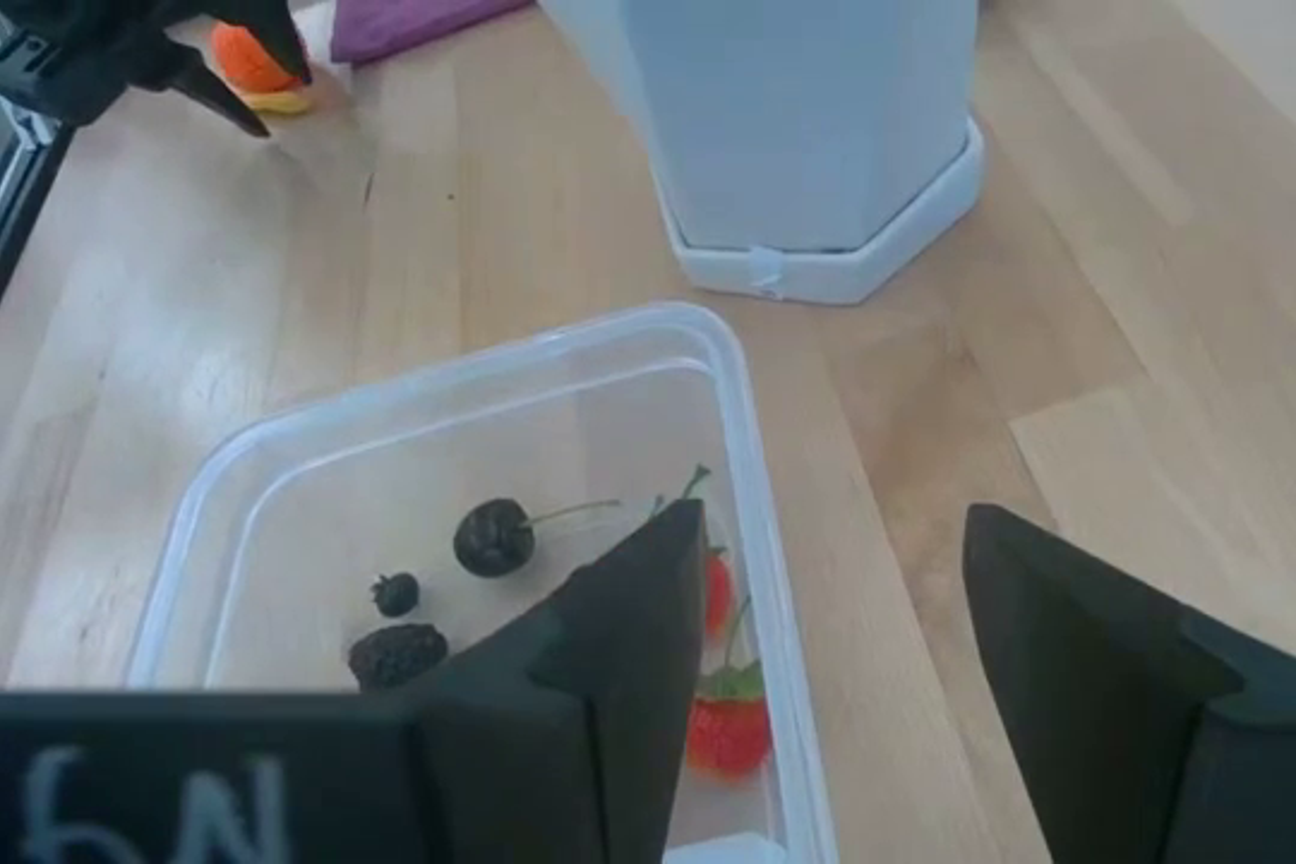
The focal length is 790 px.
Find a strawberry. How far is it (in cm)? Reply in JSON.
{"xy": [728, 733], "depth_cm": 20.0}
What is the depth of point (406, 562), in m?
0.26
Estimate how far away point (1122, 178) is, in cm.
28.3
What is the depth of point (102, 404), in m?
0.36
